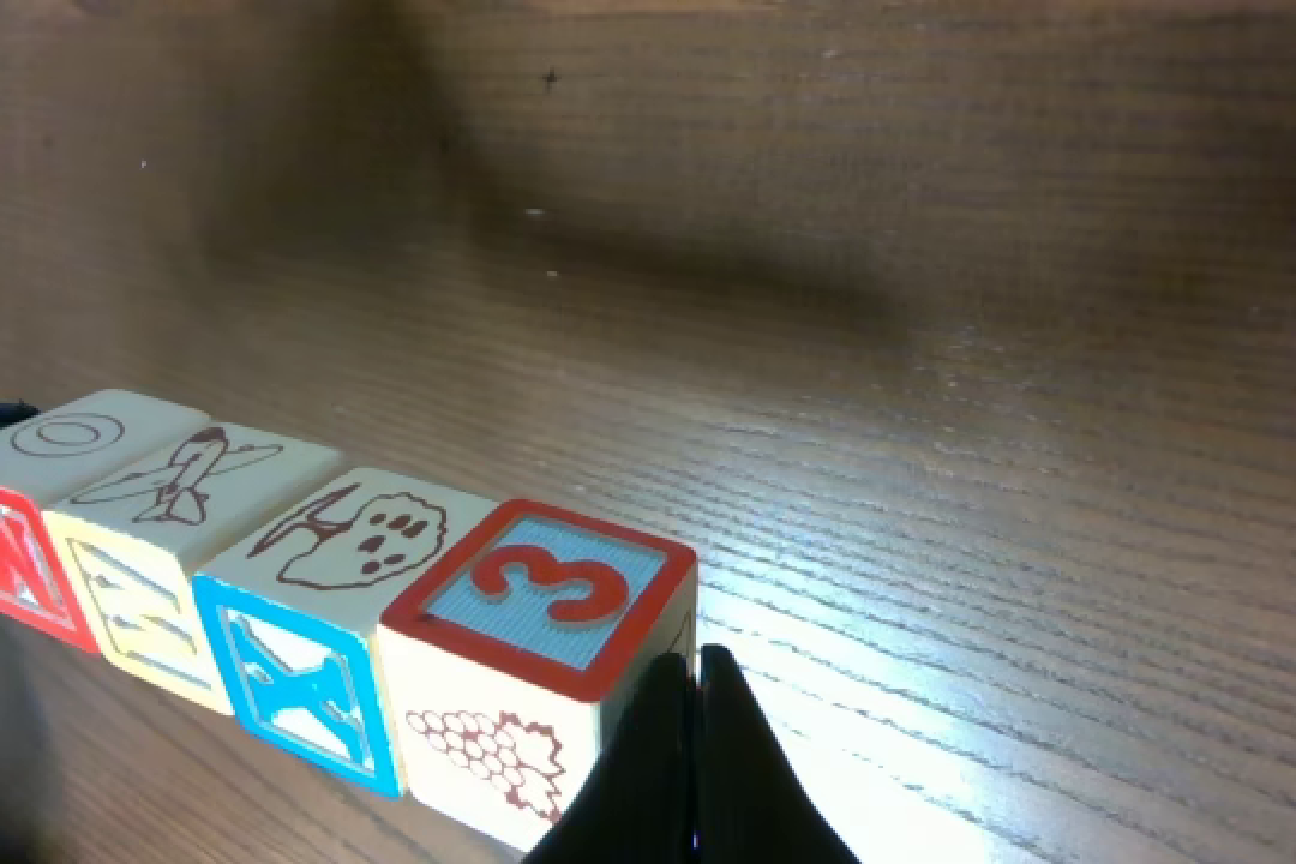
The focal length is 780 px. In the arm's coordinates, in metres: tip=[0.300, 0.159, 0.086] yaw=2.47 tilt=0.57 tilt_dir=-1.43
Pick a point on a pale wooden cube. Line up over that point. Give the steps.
Pale wooden cube: pixel (524, 634)
Going straight down, the gripper lands at: (846, 562)
Gap right in the image ≈ -0.014 m
Gap up in the image ≈ 0.011 m (as if seen from straight overhead; perspective puts the point's pixel below the landing spot)
Image right, in the arm's axes = (cos(yaw), sin(yaw)) = (cos(2.47), sin(2.47)) = (-0.783, 0.622)
Image up, in the arm's axes = (-sin(yaw), cos(yaw)) = (-0.622, -0.783)
Move = gap right * image right + gap up * image up = -0.014 * (-0.783, 0.622) + 0.011 * (-0.622, -0.783) = (0.004, -0.017) m
Goal = tip + move = (0.300, 0.159) + (0.004, -0.017) = (0.304, 0.142) m
Distance to move = sqrt(0.004^2 + (-0.017)^2) = 0.017 m
Already lined up (within 0.02 m)? 0.017 < 0.02, so yes
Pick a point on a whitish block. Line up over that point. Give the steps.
Whitish block: pixel (140, 529)
Going straight down, the gripper lands at: (846, 562)
Gap right in the image ≈ -0.076 m
Gap up in the image ≈ 0.020 m
Image right, in the arm's axes = (cos(yaw), sin(yaw)) = (cos(2.47), sin(2.47)) = (-0.783, 0.622)
Image up, in the arm's axes = (-sin(yaw), cos(yaw)) = (-0.622, -0.783)
Move = gap right * image right + gap up * image up = -0.076 * (-0.783, 0.622) + 0.020 * (-0.622, -0.783) = (0.047, -0.063) m
Goal = tip + move = (0.300, 0.159) + (0.047, -0.063) = (0.347, 0.096) m
Distance to move = sqrt(0.047^2 + (-0.063)^2) = 0.079 m
Already lined up (within 0.02 m)? 0.079 >= 0.02, so no
